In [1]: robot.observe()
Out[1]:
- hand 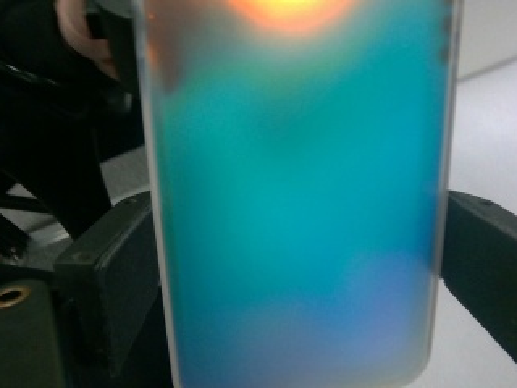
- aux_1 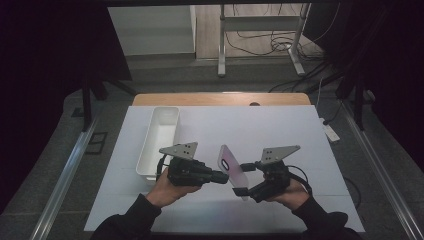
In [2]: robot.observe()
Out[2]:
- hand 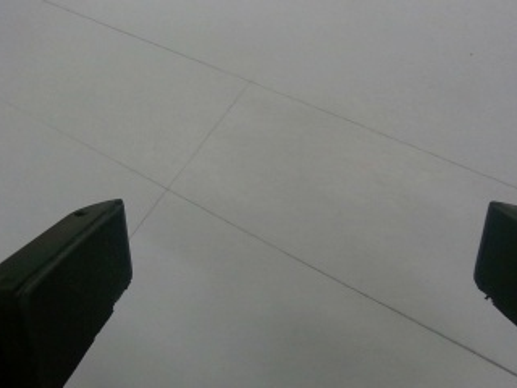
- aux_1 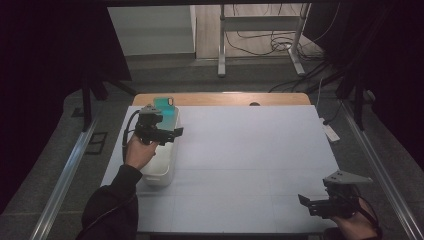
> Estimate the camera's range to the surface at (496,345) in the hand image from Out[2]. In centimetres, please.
about 15.5 centimeters
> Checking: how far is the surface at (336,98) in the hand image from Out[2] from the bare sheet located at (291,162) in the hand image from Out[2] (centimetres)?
about 5.6 centimeters
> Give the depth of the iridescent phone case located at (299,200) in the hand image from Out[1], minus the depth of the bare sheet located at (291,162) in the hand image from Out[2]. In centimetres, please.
-12.9 centimeters
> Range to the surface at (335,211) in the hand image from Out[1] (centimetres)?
about 7.6 centimeters
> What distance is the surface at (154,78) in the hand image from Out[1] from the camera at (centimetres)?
about 7.2 centimeters
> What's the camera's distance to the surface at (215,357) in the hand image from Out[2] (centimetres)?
about 16.3 centimeters
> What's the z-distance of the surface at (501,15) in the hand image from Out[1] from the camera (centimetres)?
about 29.8 centimeters
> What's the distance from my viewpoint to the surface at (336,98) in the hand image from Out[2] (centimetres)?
about 22.3 centimeters
